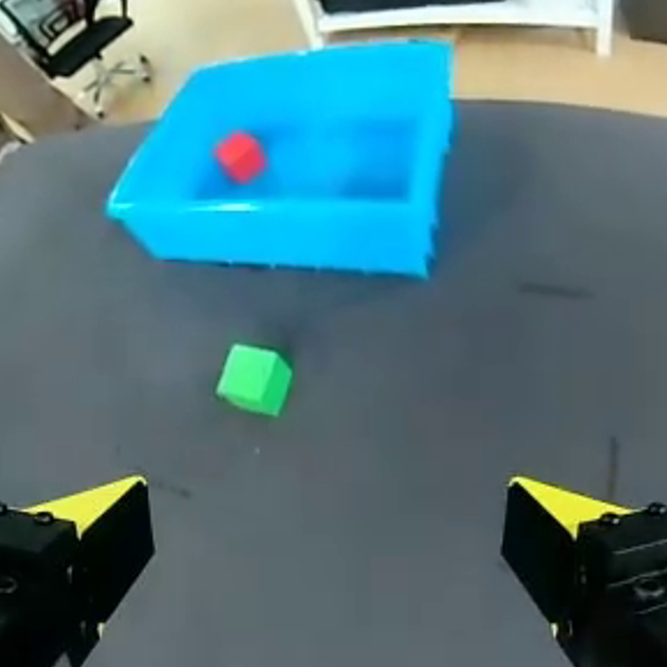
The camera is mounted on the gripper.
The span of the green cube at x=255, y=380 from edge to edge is 39 mm.
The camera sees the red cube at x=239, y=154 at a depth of 367 mm.
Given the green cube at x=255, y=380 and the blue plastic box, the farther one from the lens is the blue plastic box.
